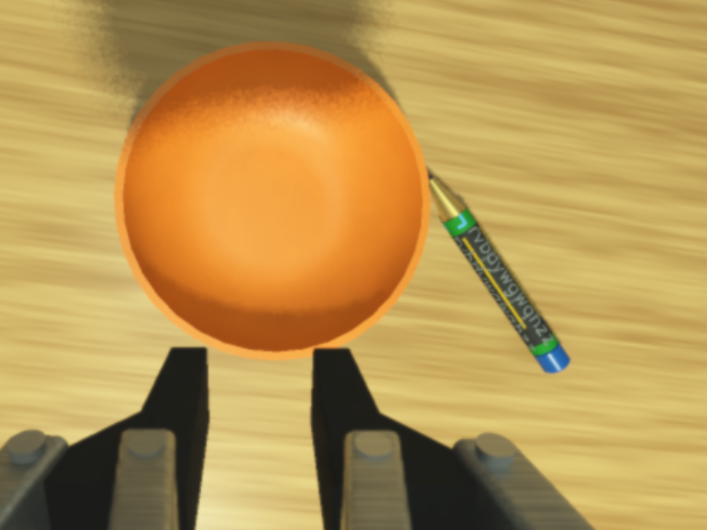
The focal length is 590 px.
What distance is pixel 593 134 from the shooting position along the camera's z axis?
0.930 feet

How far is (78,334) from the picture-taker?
217 millimetres

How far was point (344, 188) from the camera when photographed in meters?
0.244

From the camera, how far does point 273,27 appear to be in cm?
24.1

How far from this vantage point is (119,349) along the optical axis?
0.728ft

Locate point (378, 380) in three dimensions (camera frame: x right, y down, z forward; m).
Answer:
(0.009, 0.048, 0.253)

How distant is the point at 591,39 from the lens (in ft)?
0.932

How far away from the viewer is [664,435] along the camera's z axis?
0.958 ft

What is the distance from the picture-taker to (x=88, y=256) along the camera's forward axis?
218 mm

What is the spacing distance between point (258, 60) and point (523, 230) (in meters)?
0.137

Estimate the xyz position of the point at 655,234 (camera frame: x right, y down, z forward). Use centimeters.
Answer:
(13.3, -1.4, 29.2)
